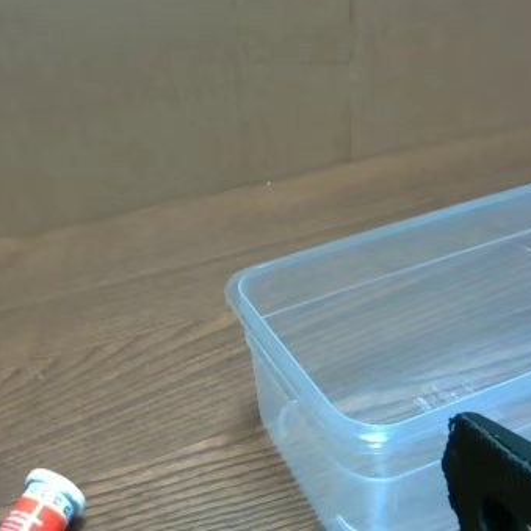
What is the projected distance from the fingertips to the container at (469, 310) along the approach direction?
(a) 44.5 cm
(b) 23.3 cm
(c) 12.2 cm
b
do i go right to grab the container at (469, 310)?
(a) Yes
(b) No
a
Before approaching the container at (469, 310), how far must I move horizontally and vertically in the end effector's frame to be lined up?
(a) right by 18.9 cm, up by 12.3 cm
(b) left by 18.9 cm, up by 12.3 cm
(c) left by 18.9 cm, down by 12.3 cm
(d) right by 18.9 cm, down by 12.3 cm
d
